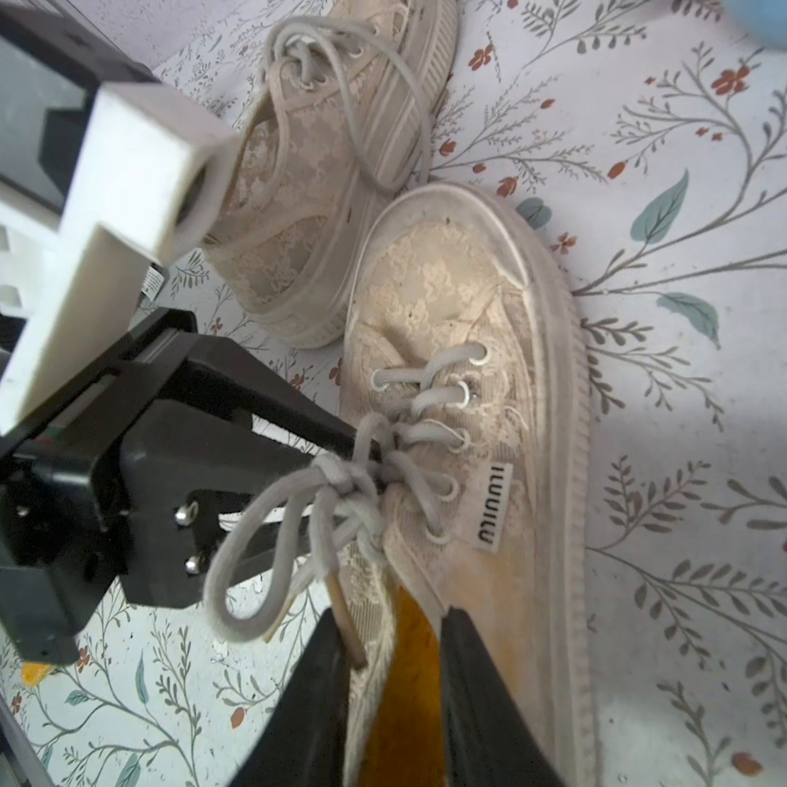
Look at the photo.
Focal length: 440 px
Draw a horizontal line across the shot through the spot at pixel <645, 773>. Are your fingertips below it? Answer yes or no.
no
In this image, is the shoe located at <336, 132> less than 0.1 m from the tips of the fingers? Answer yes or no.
no
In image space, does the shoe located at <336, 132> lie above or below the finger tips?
above
